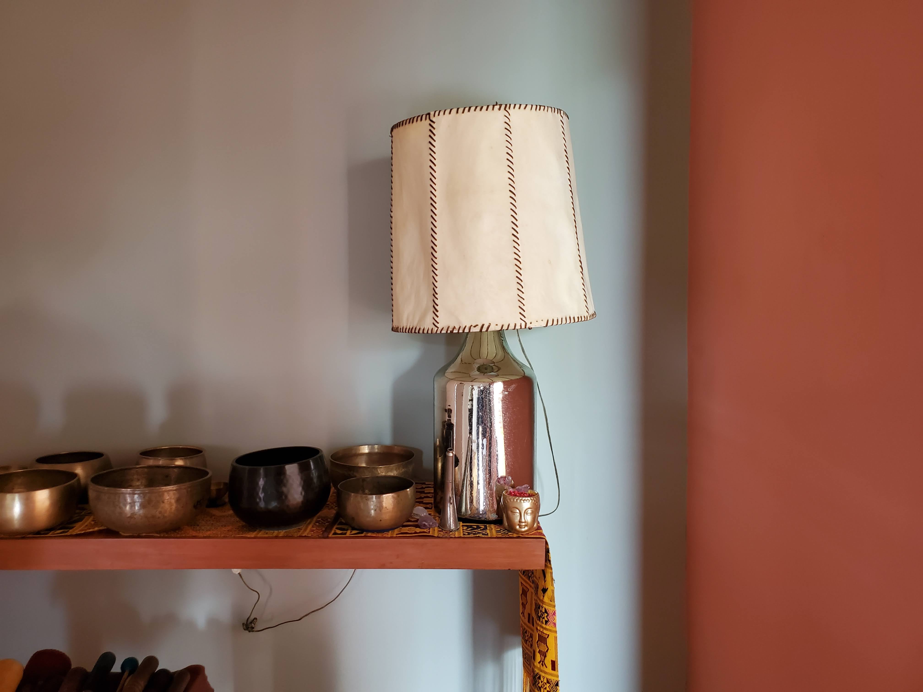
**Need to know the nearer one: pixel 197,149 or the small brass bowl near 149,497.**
the small brass bowl near 149,497

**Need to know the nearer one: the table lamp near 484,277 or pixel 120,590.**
the table lamp near 484,277

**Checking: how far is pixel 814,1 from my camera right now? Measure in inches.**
34.3 in

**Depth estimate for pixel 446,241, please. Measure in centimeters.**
95.7 cm

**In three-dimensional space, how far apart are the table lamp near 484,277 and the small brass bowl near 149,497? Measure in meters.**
0.585 m

